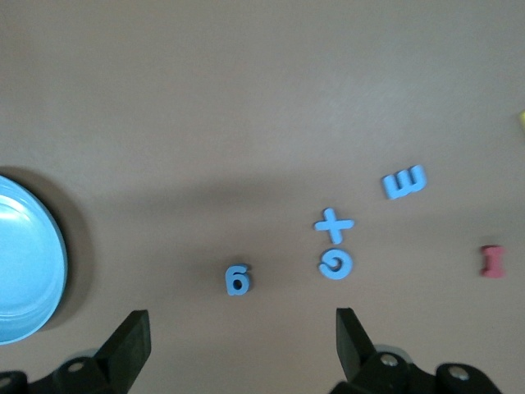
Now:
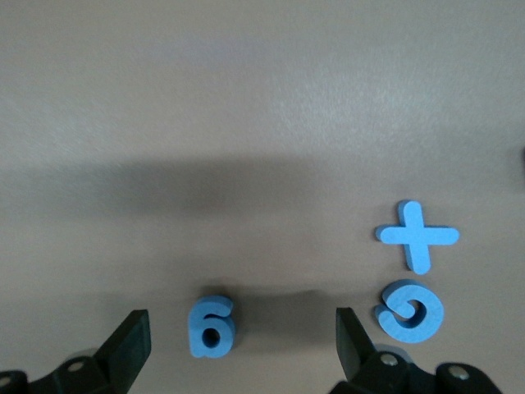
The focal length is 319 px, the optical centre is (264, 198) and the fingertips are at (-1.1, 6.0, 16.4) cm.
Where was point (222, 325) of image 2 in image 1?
[242, 277]
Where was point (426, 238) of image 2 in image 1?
[338, 226]
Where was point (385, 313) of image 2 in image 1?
[322, 265]
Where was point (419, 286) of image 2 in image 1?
[337, 250]
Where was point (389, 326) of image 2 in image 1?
[325, 271]
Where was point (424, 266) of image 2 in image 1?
[338, 240]
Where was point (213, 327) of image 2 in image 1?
[238, 279]
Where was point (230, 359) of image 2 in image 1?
[248, 295]
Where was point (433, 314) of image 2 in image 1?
[346, 264]
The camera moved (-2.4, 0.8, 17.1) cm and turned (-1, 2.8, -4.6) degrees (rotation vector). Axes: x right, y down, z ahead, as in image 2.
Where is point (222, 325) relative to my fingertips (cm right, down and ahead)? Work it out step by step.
In image 1: (242, 277)
Lens distortion: small
With the camera's turn undone = (242, 277) rotated by (1, -2.8, 4.6) degrees = (220, 269)
Parallax in y = 269 − 325 = -56 px
Pixels from centre = 269 − 198 = 71 px
Depth = (focal length × move down − pixels from centre × move ahead) / parallax = (319 × 0.8 − 71 × 17.1) / (-56) = (255.2 − 1214.1) / (-56) = -958.9 / (-56) = 17.1 cm
Right of the camera = (x − centre x) × depth / focal length = (222 − 264) × 17.1 / 319 = -2.3 cm
Down from the camera = (y − centre y) × depth / focal length = (325 − 198) × 17.1 / 319 = 6.8 cm
Offset = (right, down, depth) − fingertips = (-2.3, 6.8, 17.1) − (-1.1, 6.0, 16.4) = (-1.2, 0.8, 0.7) cm
Is that point where the fingertips would close? maybe
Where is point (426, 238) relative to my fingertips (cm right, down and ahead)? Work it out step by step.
In image 1: (338, 226)
Lens distortion: small
With the camera's turn undone = (338, 226) rotated by (1, -2.8, 4.6) degrees = (319, 225)
Parallax in x = 319 − 426 = -107 px
Pixels from centre = 319 − 264 = 55 px
Depth = (focal length × move right − pixels from centre × move ahead) / parallax = (319 × (-2.4) − 55 × 17.1) / (-107) = (-765.6 − 940.5) / (-107) = -1706.1 / (-107) = 15.9 cm
Right of the camera = (x − centre x) × depth / focal length = (426 − 264) × 15.9 / 319 = 8.1 cm
Down from the camera = (y − centre y) × depth / focal length = (238 − 198) × 15.9 / 319 = 2.0 cm
Offset = (right, down, depth) − fingertips = (8.1, 2.0, 15.9) − (-1.1, 6.0, 16.4) = (9.2, -4.0, -0.5) cm
Is that point where the fingertips would close? no
